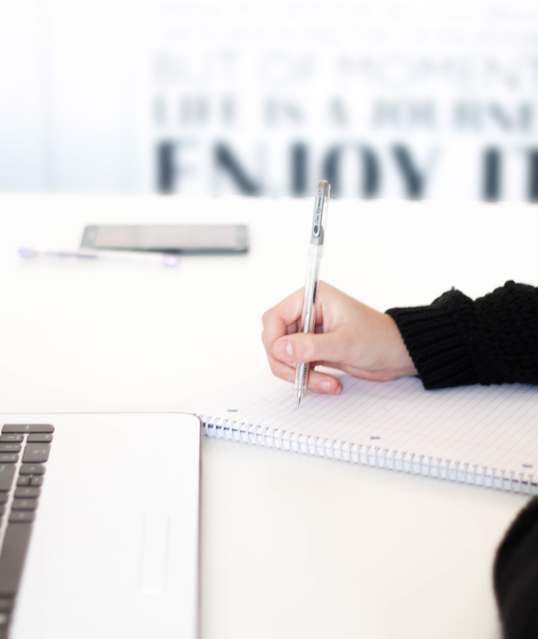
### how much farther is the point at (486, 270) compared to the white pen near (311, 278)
approximately 9.6 in

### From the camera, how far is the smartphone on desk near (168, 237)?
approximately 39.9 in

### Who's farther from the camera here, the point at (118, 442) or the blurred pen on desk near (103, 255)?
the blurred pen on desk near (103, 255)

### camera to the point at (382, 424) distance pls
approximately 26.6 in

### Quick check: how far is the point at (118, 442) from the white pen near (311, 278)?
approximately 6.1 in

